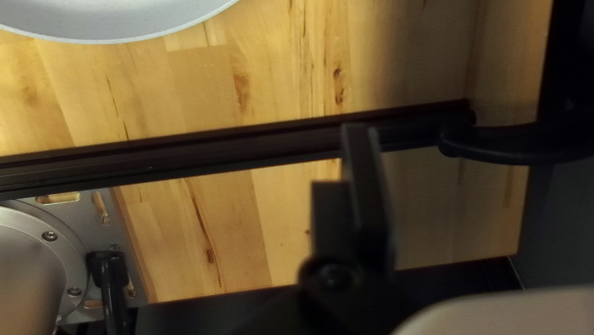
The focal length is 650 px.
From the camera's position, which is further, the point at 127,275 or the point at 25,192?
the point at 127,275

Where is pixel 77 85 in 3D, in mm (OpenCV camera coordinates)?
(-129, -48, 381)

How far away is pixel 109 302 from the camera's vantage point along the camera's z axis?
0.466 m

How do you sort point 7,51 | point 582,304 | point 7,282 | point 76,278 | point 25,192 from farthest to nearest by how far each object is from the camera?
1. point 76,278
2. point 25,192
3. point 7,282
4. point 7,51
5. point 582,304

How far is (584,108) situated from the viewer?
40.6 centimetres

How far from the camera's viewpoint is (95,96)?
387 millimetres

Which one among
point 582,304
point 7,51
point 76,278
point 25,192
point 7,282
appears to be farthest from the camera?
point 76,278

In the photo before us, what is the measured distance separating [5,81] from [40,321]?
0.479ft

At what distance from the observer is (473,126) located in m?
0.394

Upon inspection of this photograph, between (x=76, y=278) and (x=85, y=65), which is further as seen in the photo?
(x=76, y=278)

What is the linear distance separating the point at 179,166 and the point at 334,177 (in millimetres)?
108

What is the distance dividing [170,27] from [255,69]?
2.35 inches

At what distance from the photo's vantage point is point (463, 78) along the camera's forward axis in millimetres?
403

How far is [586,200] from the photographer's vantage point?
1.708 feet

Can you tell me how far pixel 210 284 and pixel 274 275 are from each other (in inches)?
1.96

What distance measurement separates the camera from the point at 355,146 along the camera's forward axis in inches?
5.13

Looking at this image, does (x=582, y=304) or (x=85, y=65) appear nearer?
(x=582, y=304)

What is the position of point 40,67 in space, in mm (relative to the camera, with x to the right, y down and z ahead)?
(-148, -57, 372)

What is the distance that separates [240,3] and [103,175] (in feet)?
0.452

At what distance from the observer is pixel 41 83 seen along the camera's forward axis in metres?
0.378

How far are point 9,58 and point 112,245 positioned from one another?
15.2 cm

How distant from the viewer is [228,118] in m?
0.404

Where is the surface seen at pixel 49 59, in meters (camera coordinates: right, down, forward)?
(-0.141, -0.061, 0.370)
